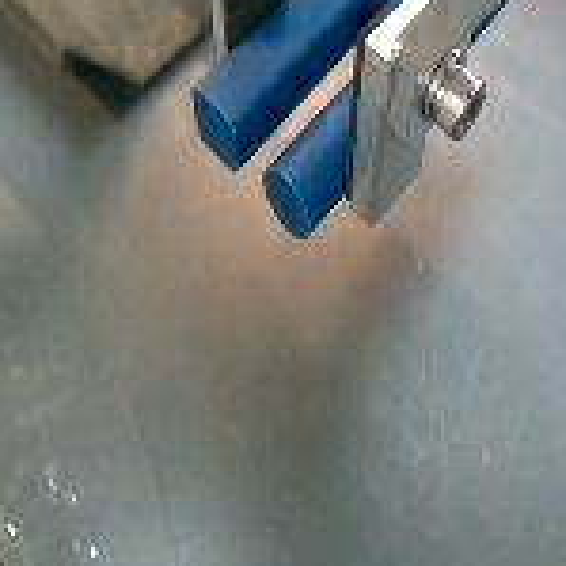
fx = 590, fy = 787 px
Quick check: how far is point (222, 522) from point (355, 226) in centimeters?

8.7

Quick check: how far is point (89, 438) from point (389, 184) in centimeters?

10.9

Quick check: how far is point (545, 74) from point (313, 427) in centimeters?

15.0

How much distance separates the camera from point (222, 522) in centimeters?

16.9

